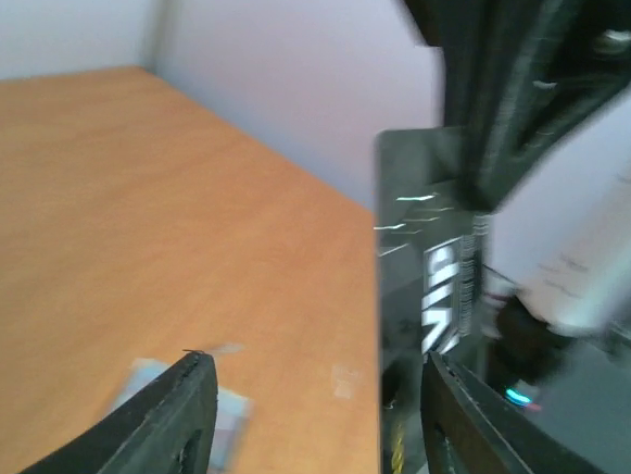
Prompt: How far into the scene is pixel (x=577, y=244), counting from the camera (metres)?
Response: Roughly 0.407 metres.

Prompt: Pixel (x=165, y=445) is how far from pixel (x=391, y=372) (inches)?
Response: Roughly 1.8 inches.

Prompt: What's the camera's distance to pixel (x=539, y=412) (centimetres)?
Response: Roughly 54.4 centimetres.

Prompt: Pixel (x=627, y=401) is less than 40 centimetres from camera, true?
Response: No.

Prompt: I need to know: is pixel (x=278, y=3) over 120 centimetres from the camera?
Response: No.

